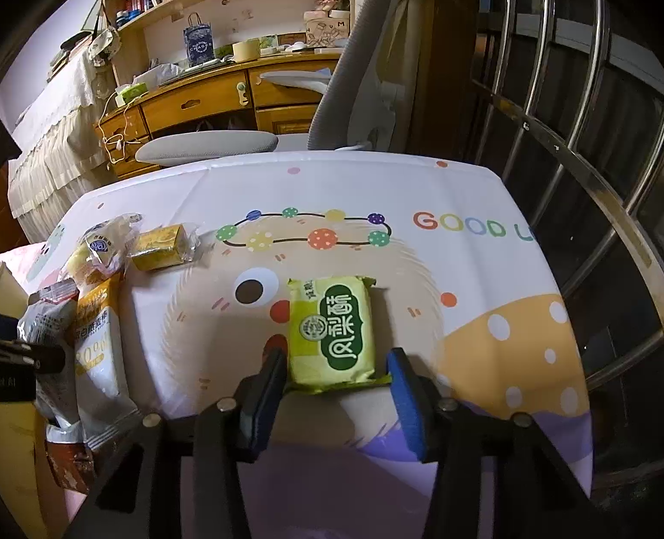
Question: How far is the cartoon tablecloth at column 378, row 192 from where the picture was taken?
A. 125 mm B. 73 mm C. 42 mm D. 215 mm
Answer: D. 215 mm

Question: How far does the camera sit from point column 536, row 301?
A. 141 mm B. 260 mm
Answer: A. 141 mm

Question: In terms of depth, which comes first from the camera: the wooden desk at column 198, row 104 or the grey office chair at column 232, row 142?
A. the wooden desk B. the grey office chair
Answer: B. the grey office chair

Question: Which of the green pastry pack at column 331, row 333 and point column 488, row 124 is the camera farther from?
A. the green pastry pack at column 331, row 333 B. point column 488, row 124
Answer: B. point column 488, row 124

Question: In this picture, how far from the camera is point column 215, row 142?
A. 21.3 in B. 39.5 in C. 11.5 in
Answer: C. 11.5 in

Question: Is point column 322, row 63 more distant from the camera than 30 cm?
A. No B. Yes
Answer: B. Yes

